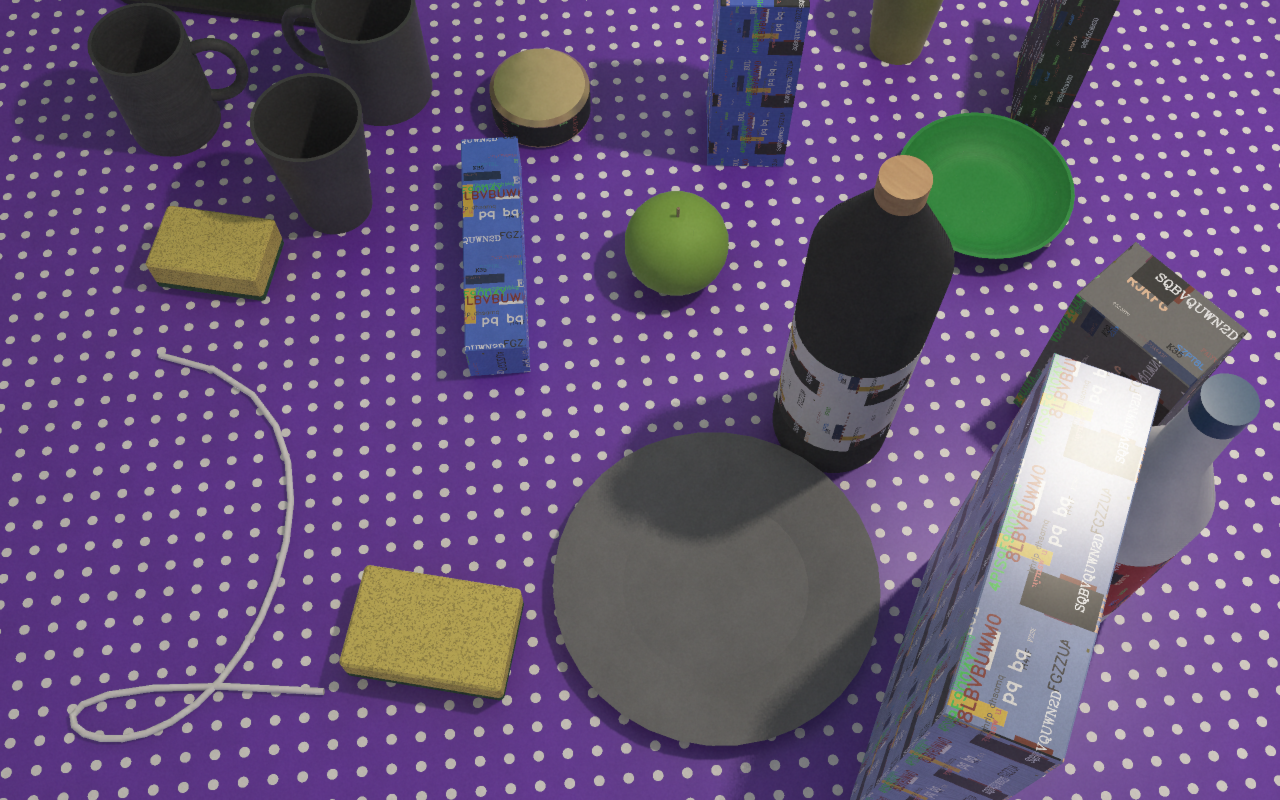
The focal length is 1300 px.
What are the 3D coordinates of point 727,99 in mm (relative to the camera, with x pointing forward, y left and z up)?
(1024, -69, 237)

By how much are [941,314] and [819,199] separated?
0.470ft

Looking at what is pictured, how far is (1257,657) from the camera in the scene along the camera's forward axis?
914mm

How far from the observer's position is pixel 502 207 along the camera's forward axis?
1032 mm

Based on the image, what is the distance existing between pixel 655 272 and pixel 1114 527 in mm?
459

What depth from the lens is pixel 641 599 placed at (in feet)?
3.04

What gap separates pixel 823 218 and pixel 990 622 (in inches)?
11.50

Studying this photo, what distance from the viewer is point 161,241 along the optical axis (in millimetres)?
1026

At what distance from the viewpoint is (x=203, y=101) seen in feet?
3.55

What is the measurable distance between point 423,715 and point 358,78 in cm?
51.6

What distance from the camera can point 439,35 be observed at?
45.83 inches

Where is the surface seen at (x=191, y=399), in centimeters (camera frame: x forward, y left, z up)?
(100.1, 34.6, 0.0)

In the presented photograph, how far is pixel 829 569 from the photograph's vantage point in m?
0.93

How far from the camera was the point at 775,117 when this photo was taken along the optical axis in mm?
1043

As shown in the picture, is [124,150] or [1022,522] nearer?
[1022,522]

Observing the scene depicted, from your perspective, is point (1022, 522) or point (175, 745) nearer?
point (1022, 522)

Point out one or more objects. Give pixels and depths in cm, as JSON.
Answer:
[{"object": "box", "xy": [1014, 598], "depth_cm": 60.5}, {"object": "mug", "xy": [168, 91], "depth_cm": 103.9}]
